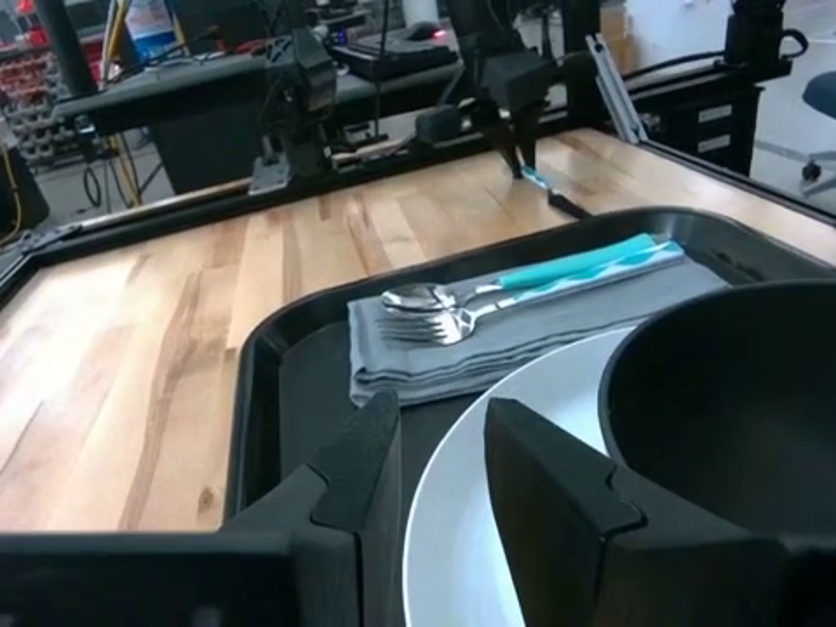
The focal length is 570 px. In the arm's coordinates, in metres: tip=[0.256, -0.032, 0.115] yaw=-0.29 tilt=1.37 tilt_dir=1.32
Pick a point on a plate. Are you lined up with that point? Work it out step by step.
Plate: at (458, 586)
Going straight down, the gripper lands: below the image
Gap right in the image: about -0.011 m
Gap up in the image: about 0.043 m
Image right, in the arm's axes = (cos(yaw), sin(yaw)) = (cos(-0.29), sin(-0.29)) = (0.958, -0.286)
Image up, in the arm's axes = (-sin(yaw), cos(yaw)) = (0.286, 0.958)
Move = gap right * image right + gap up * image up = -0.011 * (0.958, -0.286) + 0.043 * (0.286, 0.958) = (0.002, 0.044) m
Goal = tip + move = (0.256, -0.032) + (0.002, 0.044) = (0.258, 0.012) m
Distance to move = sqrt(0.002^2 + 0.044^2) = 0.044 m
Lined up (within 0.02 m)? 0.044 >= 0.02, so no
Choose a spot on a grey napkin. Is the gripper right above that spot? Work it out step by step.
Grey napkin: at (431, 373)
Going straight down, the gripper lands: below the image
Gap right in the image: about -0.015 m
Gap up in the image: about 0.187 m
Image right, in the arm's axes = (cos(yaw), sin(yaw)) = (cos(-0.29), sin(-0.29)) = (0.958, -0.286)
Image up, in the arm's axes = (-sin(yaw), cos(yaw)) = (0.286, 0.958)
Move = gap right * image right + gap up * image up = -0.015 * (0.958, -0.286) + 0.187 * (0.286, 0.958) = (0.039, 0.183) m
Goal = tip + move = (0.256, -0.032) + (0.039, 0.183) = (0.295, 0.151) m
Distance to move = sqrt(0.039^2 + 0.183^2) = 0.187 m
Lined up (within 0.02 m)? 0.187 >= 0.02, so no
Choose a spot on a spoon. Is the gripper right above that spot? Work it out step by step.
Spoon: at (418, 296)
Going straight down, the gripper lands: below the image
Gap right in the image: about -0.019 m
Gap up in the image: about 0.272 m
Image right, in the arm's axes = (cos(yaw), sin(yaw)) = (cos(-0.29), sin(-0.29)) = (0.958, -0.286)
Image up, in the arm's axes = (-sin(yaw), cos(yaw)) = (0.286, 0.958)
Move = gap right * image right + gap up * image up = -0.019 * (0.958, -0.286) + 0.272 * (0.286, 0.958) = (0.060, 0.266) m
Goal = tip + move = (0.256, -0.032) + (0.060, 0.266) = (0.316, 0.234) m
Distance to move = sqrt(0.060^2 + 0.266^2) = 0.273 m
Lined up (within 0.02 m)? 0.273 >= 0.02, so no
